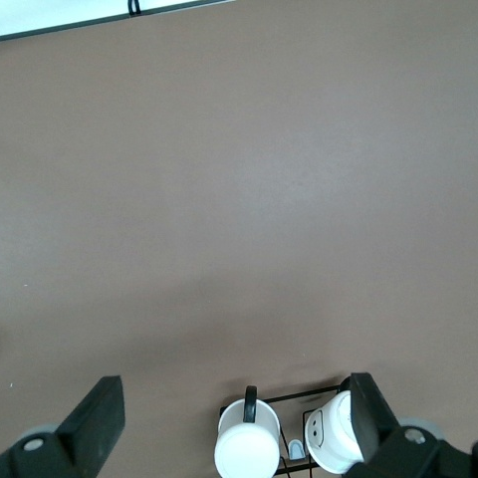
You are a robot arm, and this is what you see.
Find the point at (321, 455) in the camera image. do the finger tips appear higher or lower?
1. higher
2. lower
1
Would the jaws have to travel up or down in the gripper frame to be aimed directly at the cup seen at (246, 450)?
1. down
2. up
1
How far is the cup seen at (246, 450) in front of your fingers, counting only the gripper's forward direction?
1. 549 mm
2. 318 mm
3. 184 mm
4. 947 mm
2
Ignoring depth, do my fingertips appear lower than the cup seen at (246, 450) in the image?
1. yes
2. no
2
